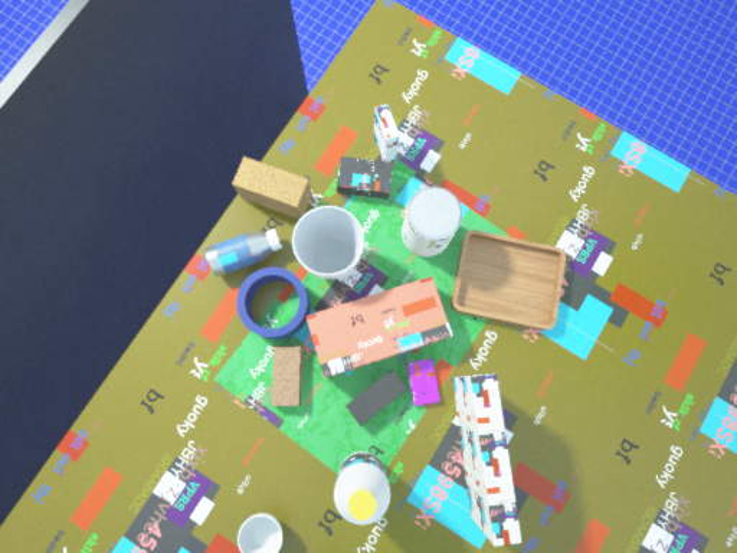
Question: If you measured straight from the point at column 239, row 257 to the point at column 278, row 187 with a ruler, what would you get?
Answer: 113 mm

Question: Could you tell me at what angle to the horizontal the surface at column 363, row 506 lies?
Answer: 0 deg

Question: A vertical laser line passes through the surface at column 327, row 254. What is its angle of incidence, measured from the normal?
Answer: 0 deg

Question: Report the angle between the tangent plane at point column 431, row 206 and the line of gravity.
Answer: 90 deg

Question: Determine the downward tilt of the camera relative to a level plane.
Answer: 79 deg

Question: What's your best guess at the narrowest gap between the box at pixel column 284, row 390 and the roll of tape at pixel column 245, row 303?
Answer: 11 mm

